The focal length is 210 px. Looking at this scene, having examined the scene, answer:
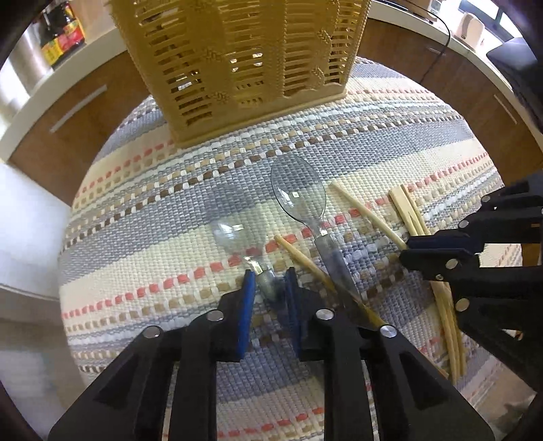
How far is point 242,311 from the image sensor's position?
8.5 centimetres

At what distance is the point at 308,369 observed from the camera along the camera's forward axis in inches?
4.36

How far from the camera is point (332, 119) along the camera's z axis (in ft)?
0.564

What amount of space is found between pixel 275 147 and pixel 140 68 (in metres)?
0.121

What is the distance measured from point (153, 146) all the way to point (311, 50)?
0.162 metres

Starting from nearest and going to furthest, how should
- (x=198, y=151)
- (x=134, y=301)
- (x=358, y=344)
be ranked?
(x=358, y=344), (x=134, y=301), (x=198, y=151)

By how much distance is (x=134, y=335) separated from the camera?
0.378ft

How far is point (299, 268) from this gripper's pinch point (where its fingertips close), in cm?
2.0

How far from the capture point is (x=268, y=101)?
15.4cm

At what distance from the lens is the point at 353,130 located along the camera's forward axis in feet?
0.547

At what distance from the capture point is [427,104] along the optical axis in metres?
0.192

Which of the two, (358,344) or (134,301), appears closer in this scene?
(358,344)

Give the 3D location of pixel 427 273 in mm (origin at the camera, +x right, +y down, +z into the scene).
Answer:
(101, 31, 105)

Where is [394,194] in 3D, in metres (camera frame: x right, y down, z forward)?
(0.098, -0.025, 0.143)

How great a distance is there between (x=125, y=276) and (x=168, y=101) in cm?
13.4

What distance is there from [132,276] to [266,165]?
134mm

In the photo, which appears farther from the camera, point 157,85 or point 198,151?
point 198,151

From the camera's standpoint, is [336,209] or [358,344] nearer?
[358,344]

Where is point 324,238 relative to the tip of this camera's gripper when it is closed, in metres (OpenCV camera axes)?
(0.036, -0.026, 0.007)

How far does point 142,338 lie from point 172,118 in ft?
0.485

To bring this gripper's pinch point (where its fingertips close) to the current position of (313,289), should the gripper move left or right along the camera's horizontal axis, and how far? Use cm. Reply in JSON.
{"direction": "right", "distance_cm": 2.7}

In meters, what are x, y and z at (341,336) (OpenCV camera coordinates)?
(0.026, 0.041, 0.066)

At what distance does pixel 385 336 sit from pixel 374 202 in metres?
0.108

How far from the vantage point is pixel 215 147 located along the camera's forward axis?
0.532ft

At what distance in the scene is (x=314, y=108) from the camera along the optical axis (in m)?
0.177

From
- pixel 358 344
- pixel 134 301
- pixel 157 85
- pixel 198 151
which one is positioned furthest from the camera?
pixel 198 151

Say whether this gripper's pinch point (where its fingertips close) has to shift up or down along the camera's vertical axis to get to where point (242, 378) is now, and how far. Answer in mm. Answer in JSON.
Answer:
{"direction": "down", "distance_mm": 65}
